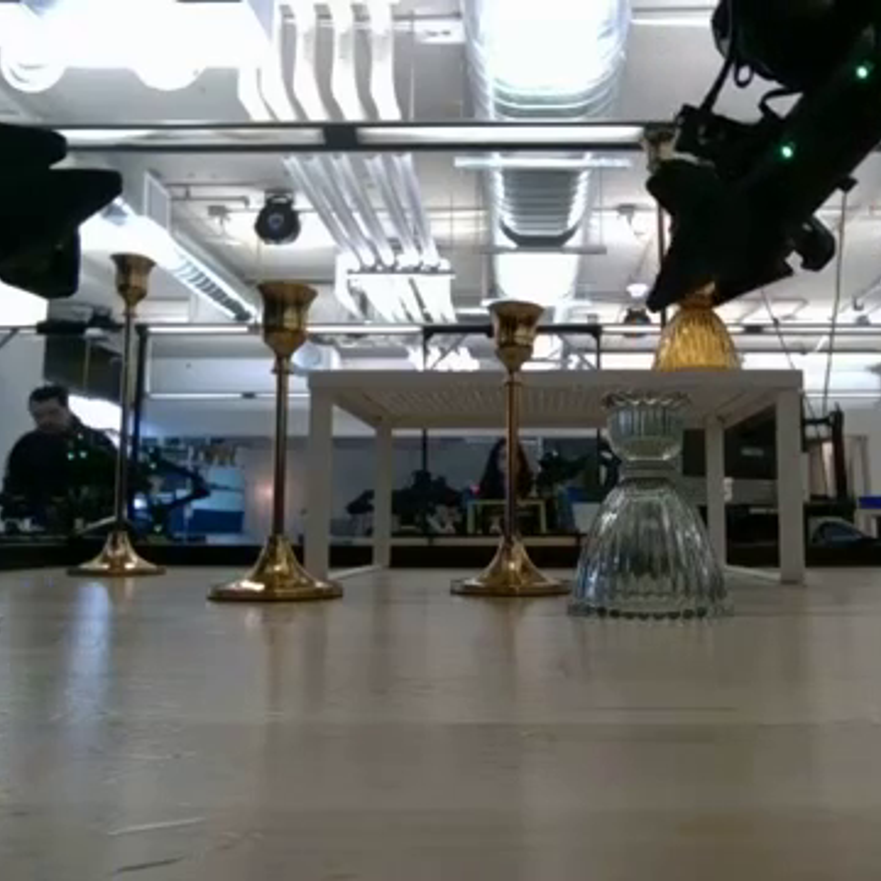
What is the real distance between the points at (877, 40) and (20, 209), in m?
0.504
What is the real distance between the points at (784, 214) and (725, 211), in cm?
6.8
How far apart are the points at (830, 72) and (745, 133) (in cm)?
6.2
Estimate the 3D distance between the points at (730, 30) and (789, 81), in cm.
5.1
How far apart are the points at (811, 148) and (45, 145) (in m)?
0.414
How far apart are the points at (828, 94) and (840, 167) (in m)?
0.044
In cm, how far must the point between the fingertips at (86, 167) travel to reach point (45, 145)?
2.4
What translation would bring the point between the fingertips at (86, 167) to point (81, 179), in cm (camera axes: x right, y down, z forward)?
-1.4, -0.2, 2.2
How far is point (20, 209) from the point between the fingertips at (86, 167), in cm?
6.0
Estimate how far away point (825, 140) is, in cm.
48.6
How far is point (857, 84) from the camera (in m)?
0.469
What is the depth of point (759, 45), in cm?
50.4
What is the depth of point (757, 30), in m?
0.502
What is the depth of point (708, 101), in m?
0.517
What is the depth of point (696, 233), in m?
0.473
